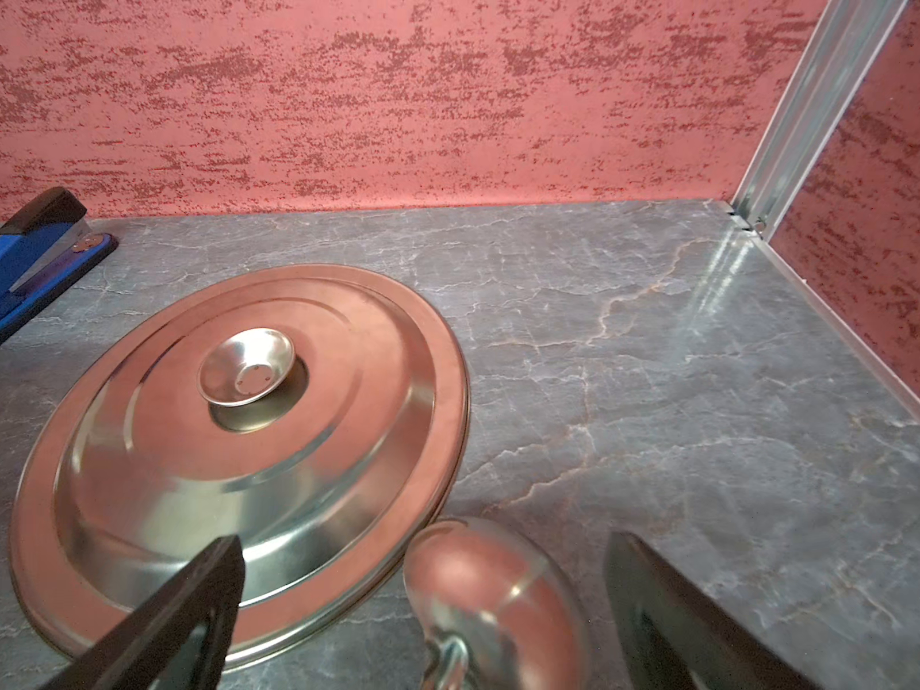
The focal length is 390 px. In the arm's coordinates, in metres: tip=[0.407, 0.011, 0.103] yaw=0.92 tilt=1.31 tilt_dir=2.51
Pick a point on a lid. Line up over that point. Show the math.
Lid: pixel (181, 451)
Spot straight below the gripper: (439, 652)
Gap right in the image ~ -0.136 m
Gap up in the image ~ 0.079 m
Image right, in the arm's axes = (cos(yaw), sin(yaw)) = (cos(0.92), sin(0.92)) = (0.606, 0.796)
Image up, in the arm's axes = (-sin(yaw), cos(yaw)) = (-0.796, 0.606)
Move = gap right * image right + gap up * image up = -0.136 * (0.606, 0.796) + 0.079 * (-0.796, 0.606) = (-0.145, -0.060) m
Target = tip + move = (0.407, 0.011) + (-0.145, -0.060) = (0.262, -0.049) m
Length of the move = sqrt((-0.145)**2 + (-0.060)**2) = 0.157 m
Lined up before moving (within 0.02 m)? 0.157 >= 0.02, so no
